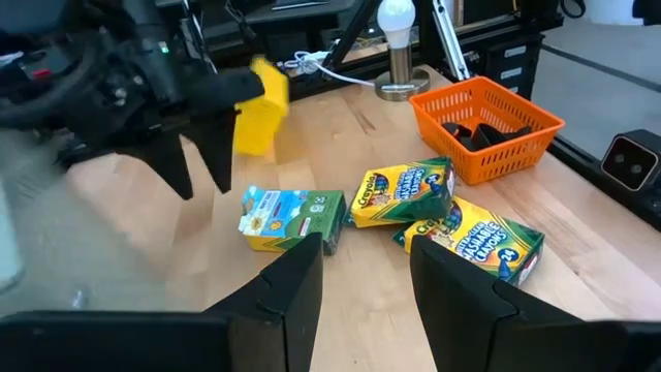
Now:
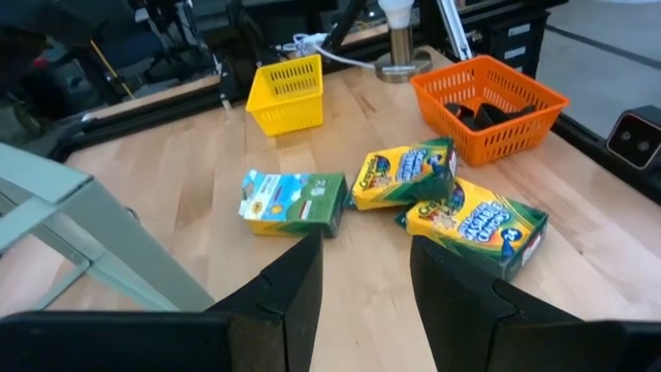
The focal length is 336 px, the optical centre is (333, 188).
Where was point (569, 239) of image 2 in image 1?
[565, 260]
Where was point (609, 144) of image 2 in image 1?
[604, 166]
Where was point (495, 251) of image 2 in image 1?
[492, 271]
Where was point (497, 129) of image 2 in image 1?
[494, 149]
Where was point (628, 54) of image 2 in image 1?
[622, 75]
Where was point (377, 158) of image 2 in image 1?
[376, 176]
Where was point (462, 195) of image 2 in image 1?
[459, 215]
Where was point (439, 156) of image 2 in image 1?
[437, 175]
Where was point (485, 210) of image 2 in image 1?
[483, 229]
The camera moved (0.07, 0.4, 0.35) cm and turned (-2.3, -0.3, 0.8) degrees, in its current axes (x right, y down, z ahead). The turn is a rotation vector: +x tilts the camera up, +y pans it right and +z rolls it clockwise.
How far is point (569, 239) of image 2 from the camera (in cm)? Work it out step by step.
Match in image 1: (565, 260)
Lens distortion: small
Corrected for the turn = (565, 260) rotated by (2.3, 0.3, -0.8) degrees = (567, 243)
Shift in y = 243 - 239 = 4 px, too small to triangulate
Depth ≈ 28.6 cm
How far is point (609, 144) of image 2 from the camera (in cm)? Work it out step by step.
Match in image 1: (604, 166)
Lens distortion: small
Corrected for the turn = (604, 166) rotated by (2.3, 0.3, -0.8) degrees = (607, 148)
Shift in y = 148 - 144 = 4 px, too small to triangulate
Depth ≈ 32.8 cm
